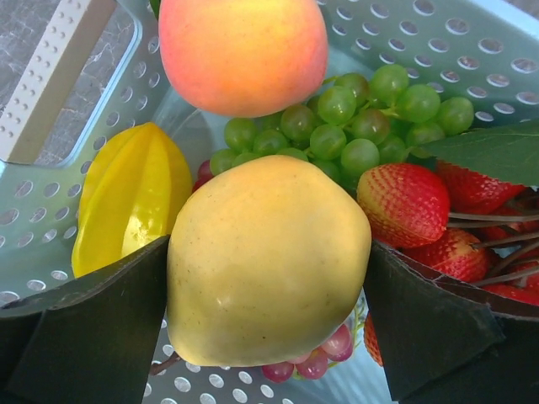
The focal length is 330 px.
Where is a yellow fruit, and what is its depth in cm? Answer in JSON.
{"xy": [270, 247], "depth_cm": 10.0}
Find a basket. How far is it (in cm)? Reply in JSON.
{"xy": [472, 48], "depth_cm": 12.9}
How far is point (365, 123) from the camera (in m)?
0.158
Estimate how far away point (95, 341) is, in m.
0.082
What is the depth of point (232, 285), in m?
0.100
